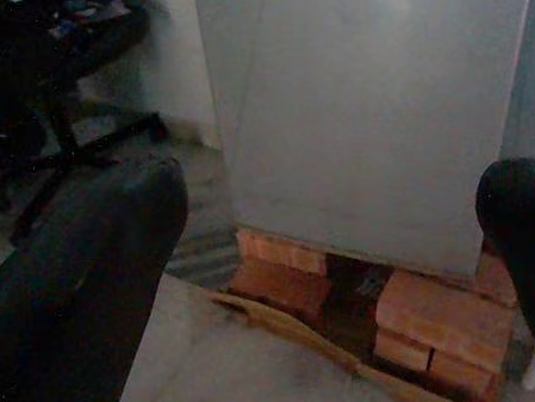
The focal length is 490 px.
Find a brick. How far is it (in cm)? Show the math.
Location: (393, 347)
Edges: (375, 340), (428, 362)
Apparent size = √((428 − 375)² + (362 − 340)²) = 57 px
True size ≈ 9.4 cm
Distance from the camera = focal length × true size ÷ apparent size = 490 × 9.4 ÷ 57 = 80.8 cm
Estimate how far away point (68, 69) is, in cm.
108.6
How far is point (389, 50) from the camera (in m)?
0.664
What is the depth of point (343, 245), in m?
0.900
